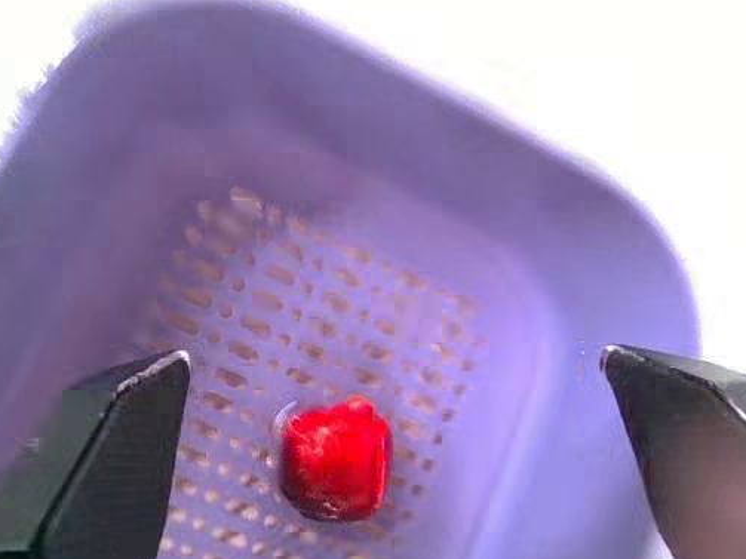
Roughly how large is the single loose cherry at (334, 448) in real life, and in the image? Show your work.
True size: about 3.0 cm
Endpoints: (330, 406), (341, 521)
Apparent size = sqrt((341 - 330)^2 + (521 - 406)^2) = 116 px
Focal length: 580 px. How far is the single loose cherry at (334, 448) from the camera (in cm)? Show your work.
Depth = focal length * true size / apparent size = 580 * 3.0 / 116 = 15.0 cm
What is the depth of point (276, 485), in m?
0.163
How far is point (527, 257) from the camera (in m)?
0.170
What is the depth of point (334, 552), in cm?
16.5
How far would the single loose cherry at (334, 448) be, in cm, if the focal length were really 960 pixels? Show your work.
Depth = focal length * true size / apparent size = 960 * 3.0 / 116 = 24.8 cm
